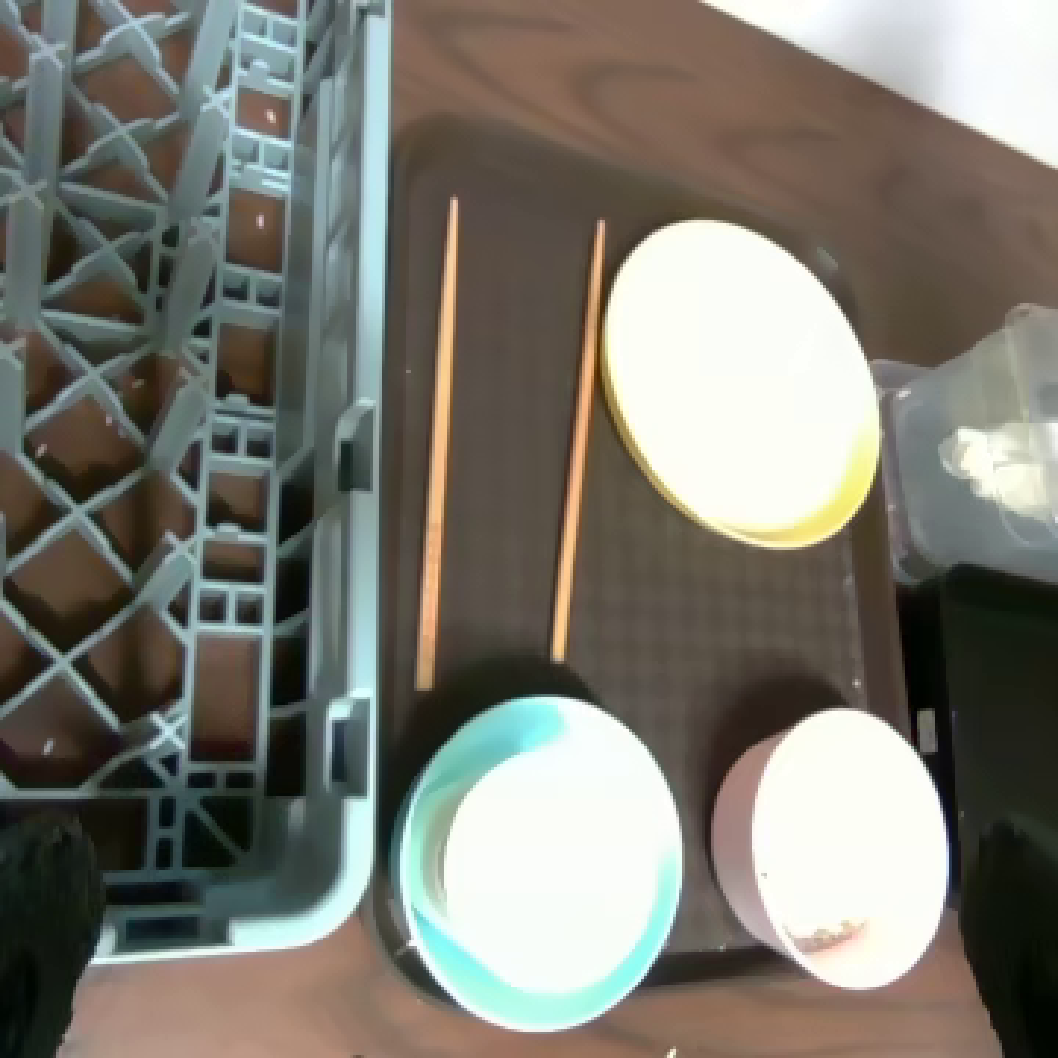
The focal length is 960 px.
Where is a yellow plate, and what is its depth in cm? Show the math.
Pixel: (736, 371)
Opposite edges: (660, 230), (816, 540)
Apparent size = √((816 − 660)² + (540 − 230)²) = 347 px
Physical size ≈ 18.5 cm
Depth = focal length × physical size / apparent size = 960 × 18.5 / 347 = 51.2 cm
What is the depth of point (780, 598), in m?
0.51
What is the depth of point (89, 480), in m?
0.35
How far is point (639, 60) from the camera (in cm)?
56.4
